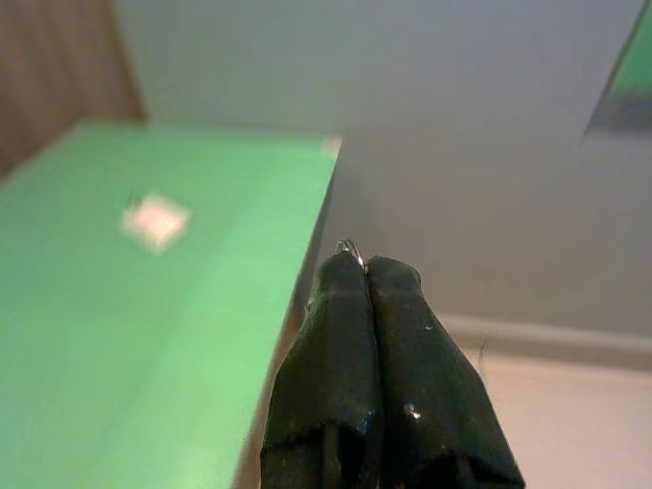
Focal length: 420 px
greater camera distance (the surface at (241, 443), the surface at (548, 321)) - the surface at (548, 321)
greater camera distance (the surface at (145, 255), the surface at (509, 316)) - the surface at (509, 316)
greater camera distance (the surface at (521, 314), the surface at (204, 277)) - the surface at (521, 314)
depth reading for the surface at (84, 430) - 328 mm
